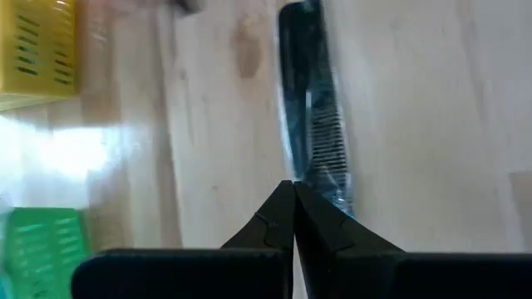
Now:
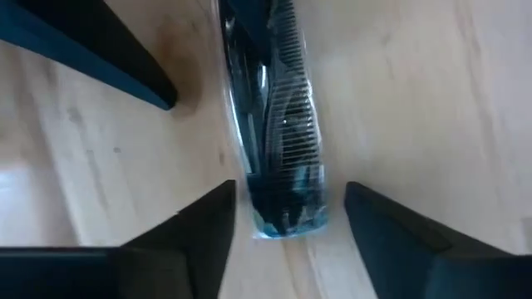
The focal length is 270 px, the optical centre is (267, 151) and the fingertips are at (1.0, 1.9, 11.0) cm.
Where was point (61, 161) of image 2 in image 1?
[170, 109]
